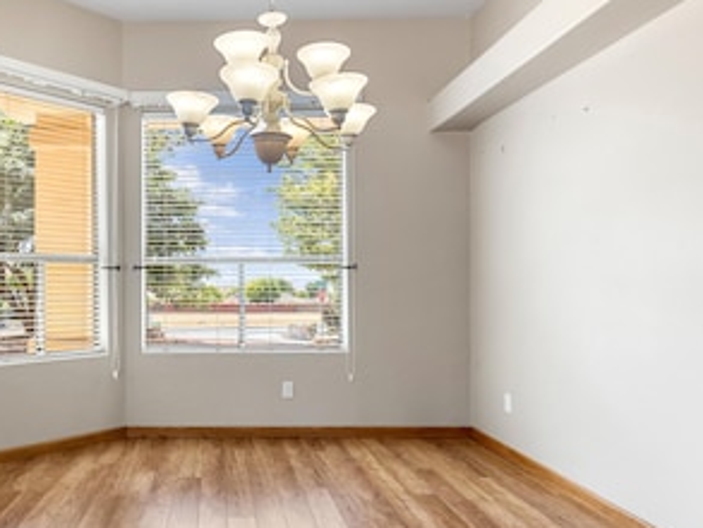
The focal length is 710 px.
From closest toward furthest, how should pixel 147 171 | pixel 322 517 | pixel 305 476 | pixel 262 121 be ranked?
1. pixel 262 121
2. pixel 322 517
3. pixel 305 476
4. pixel 147 171

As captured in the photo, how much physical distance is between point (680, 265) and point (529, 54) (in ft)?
4.35

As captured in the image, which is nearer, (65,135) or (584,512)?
(584,512)

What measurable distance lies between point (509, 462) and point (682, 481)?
5.29 feet

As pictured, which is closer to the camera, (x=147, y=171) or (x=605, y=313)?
(x=605, y=313)

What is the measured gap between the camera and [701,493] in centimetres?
306

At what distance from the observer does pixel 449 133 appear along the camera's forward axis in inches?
216

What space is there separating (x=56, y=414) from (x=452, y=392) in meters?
2.85

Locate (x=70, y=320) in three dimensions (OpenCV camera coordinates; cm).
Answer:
(-193, 38, 459)

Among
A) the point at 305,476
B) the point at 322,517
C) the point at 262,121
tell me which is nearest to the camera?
the point at 262,121

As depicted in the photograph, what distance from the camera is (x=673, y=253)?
3296 millimetres

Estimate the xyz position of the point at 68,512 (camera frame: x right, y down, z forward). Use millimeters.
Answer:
(-1379, 1214, 3213)

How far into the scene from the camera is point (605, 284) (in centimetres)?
378

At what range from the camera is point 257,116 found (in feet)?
8.75

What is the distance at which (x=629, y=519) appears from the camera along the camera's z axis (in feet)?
11.4

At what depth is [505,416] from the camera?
4894 mm

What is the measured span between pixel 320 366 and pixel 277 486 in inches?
57.6

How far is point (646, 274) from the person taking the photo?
347 cm

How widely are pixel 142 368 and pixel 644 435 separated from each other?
3190mm

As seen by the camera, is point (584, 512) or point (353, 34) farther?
point (353, 34)

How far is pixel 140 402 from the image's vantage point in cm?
497

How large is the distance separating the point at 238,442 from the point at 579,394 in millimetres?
2266

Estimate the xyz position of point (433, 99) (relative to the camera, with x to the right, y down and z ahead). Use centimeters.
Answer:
(54, -118, 542)
